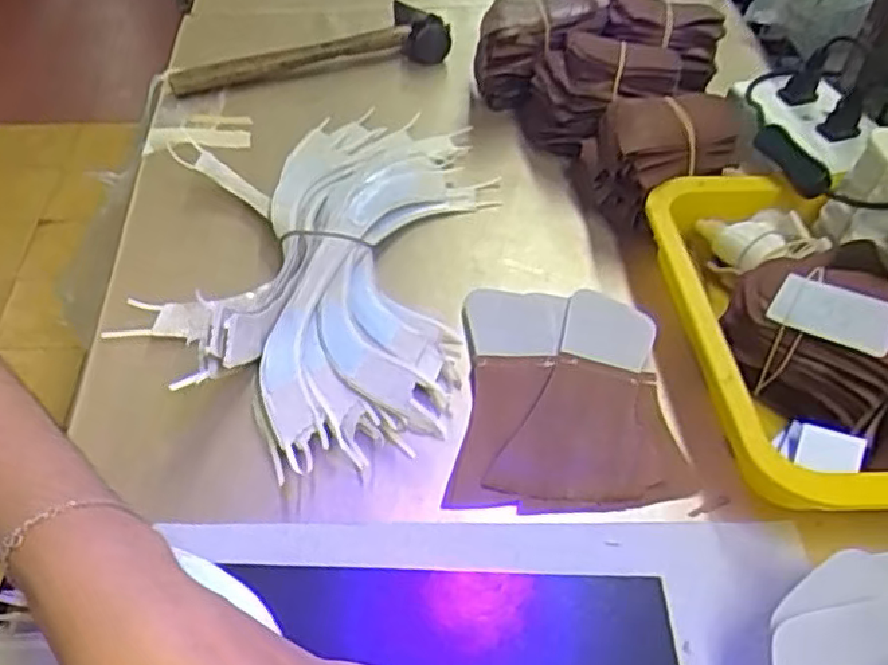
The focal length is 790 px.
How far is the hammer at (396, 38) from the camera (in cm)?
70.9
